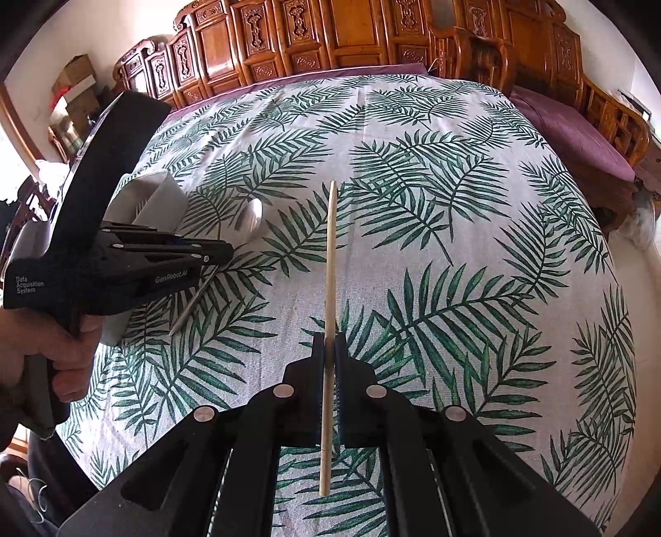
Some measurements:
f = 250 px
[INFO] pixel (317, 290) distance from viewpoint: 18.1 centimetres
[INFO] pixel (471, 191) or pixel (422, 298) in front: pixel (422, 298)
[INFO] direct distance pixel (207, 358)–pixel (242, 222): 13.1 centimetres
